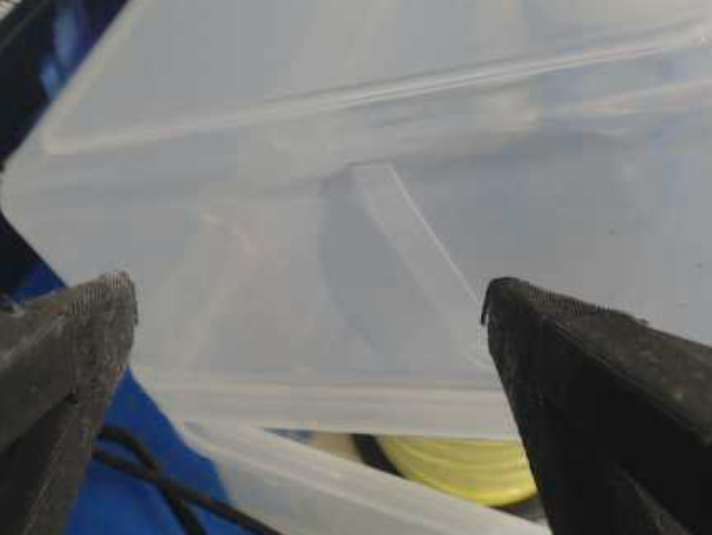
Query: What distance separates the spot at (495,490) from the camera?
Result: Approximately 0.282m.
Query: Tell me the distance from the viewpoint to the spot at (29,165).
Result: The depth is 0.326m.
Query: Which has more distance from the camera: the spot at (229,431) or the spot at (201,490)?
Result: The more distant is the spot at (201,490).
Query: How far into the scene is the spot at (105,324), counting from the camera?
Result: Somewhere near 0.149m.
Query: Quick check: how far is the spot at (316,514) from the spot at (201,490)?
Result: Just about 0.054m.
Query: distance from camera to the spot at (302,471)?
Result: I'd estimate 0.262m.
